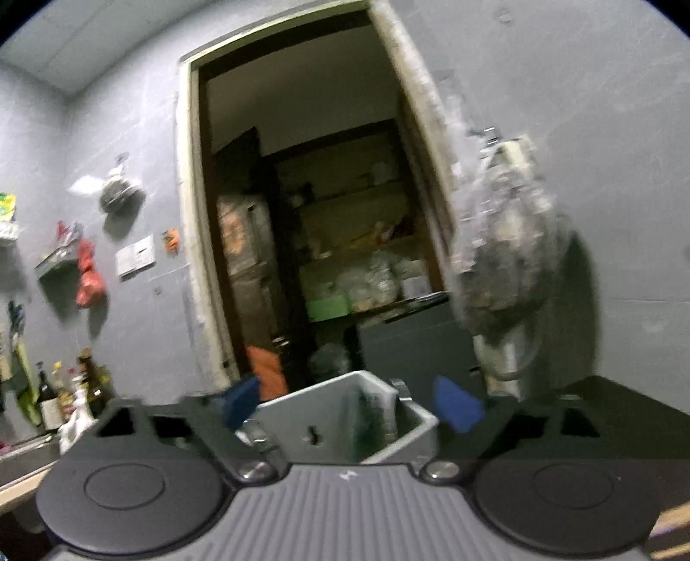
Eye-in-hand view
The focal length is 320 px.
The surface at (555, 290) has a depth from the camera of 16.9 in.
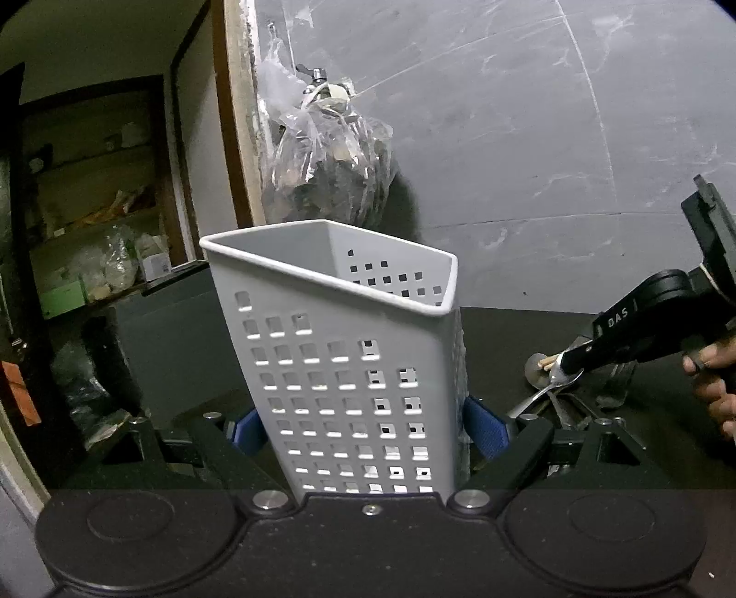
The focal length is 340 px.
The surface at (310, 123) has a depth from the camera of 17.9 in.
